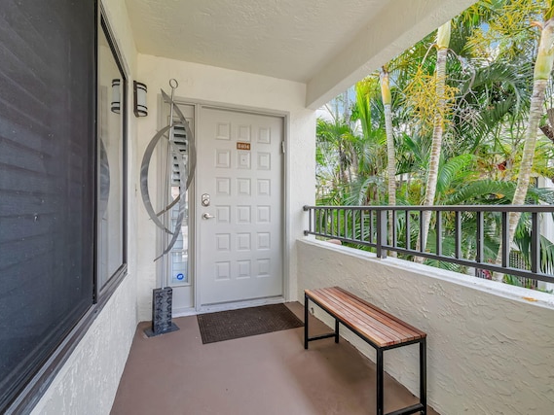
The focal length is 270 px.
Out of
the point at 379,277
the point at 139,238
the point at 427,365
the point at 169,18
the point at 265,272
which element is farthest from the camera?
the point at 265,272

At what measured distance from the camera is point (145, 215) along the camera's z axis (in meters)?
2.56

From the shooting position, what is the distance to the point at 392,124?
352 cm

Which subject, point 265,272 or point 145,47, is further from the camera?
point 265,272

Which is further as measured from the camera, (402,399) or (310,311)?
(310,311)

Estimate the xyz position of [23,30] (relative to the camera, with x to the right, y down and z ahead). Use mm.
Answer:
(-614, -431, 681)

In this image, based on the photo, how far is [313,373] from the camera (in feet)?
5.75

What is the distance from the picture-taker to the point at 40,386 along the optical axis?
0.72m

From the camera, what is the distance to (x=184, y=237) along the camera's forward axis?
278 centimetres

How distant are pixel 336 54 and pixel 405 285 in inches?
84.6

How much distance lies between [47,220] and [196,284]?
209 centimetres

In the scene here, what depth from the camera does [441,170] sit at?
2.75 metres

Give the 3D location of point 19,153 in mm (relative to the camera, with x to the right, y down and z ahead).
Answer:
(-608, -129, 665)

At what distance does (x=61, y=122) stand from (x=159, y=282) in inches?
79.0

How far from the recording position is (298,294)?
3017 millimetres

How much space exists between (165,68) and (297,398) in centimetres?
293

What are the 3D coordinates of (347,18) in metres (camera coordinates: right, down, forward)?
(0.54, -1.45, 2.03)

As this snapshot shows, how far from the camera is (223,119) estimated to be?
2864 mm

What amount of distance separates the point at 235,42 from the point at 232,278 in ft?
7.44

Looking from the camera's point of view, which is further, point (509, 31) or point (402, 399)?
point (509, 31)

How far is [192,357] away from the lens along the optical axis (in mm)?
1976

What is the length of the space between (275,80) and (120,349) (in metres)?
2.80

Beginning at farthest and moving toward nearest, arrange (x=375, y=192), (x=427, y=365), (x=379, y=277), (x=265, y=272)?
(x=375, y=192) > (x=265, y=272) > (x=379, y=277) > (x=427, y=365)
